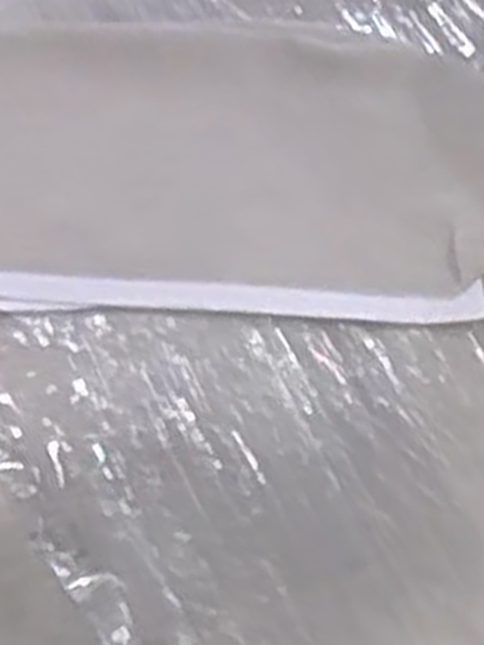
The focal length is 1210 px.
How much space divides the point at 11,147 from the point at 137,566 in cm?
32.8

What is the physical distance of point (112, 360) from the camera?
0.80 m

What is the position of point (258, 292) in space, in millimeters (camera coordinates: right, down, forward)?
(11, -21, 832)

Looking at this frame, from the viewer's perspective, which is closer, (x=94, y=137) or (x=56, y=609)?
(x=56, y=609)

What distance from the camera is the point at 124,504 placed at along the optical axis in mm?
735

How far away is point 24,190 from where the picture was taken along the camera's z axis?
85.5cm

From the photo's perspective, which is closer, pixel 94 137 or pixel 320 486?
pixel 320 486

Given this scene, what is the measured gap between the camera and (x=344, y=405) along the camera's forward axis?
79.5 cm

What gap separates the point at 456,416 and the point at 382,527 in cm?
9.8

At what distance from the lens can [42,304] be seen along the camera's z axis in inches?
32.28

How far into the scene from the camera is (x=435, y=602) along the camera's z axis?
0.72 metres

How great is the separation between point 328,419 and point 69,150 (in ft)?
0.89

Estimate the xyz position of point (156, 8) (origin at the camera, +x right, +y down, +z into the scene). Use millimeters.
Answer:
(-75, -277, 1050)

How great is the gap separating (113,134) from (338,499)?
311 millimetres

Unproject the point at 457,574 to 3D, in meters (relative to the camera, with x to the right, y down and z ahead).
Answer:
(0.125, 0.145, 0.733)

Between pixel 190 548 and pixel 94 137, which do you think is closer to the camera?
pixel 190 548

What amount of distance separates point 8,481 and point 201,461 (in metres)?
0.12

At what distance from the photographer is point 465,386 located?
0.81 metres

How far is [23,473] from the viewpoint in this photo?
0.74m

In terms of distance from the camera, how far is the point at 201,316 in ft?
2.71

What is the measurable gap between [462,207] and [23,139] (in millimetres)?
324
